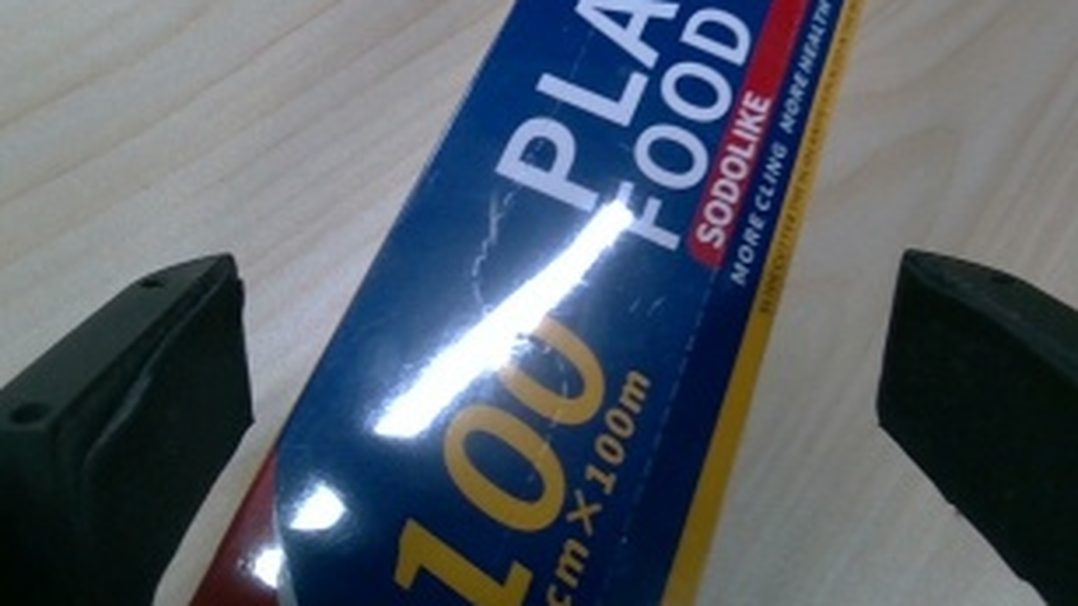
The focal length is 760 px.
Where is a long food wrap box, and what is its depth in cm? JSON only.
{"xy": [477, 520], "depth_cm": 8.2}
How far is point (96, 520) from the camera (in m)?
0.06
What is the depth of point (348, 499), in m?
0.08
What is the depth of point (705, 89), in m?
0.11
